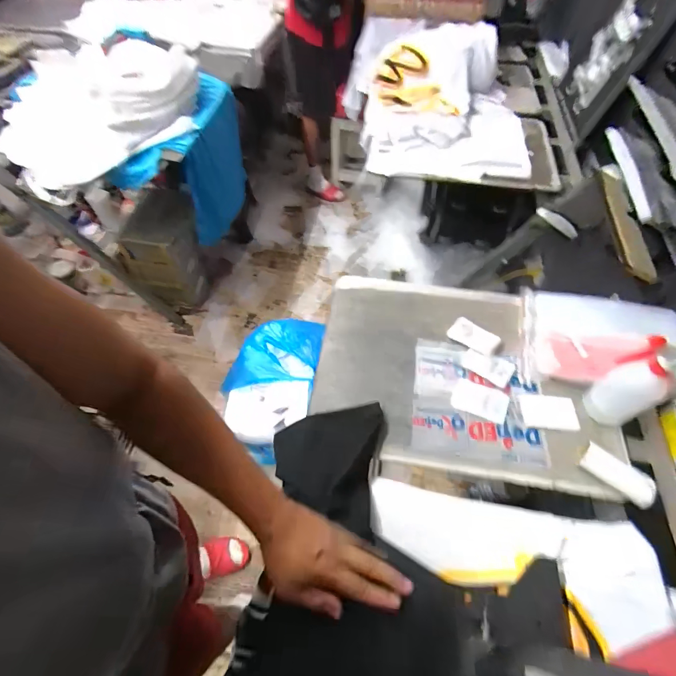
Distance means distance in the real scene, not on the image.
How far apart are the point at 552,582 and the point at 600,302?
0.544m

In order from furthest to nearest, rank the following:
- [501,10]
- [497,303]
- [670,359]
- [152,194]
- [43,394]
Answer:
[152,194] → [501,10] → [497,303] → [670,359] → [43,394]

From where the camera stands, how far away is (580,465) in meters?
0.601

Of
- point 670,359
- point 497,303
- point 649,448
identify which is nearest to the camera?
point 670,359

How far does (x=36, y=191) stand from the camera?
1.091m

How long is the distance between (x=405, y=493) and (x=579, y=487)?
11.20 inches

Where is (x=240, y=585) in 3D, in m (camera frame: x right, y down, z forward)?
(-0.316, 0.800, 1.186)

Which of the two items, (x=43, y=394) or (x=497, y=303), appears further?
(x=497, y=303)

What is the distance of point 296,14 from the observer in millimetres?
1624

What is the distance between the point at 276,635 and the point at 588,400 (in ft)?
2.083

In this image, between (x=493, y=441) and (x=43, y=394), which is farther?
(x=493, y=441)

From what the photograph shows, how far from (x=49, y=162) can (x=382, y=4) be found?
139.6 cm

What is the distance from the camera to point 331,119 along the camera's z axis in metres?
2.057

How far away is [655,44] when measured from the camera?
3.195 ft

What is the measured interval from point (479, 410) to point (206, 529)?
3.395ft

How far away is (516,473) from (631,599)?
7.86 inches

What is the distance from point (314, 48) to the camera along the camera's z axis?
1.762 m

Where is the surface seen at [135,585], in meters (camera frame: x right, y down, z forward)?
(-0.205, 0.251, 0.372)

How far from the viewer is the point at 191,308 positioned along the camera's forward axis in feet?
5.948

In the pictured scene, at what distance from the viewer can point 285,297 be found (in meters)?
1.937

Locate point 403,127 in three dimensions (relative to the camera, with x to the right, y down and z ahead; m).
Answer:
(0.214, -0.685, 1.195)

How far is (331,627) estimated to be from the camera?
0.560 m

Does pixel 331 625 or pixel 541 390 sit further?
pixel 541 390
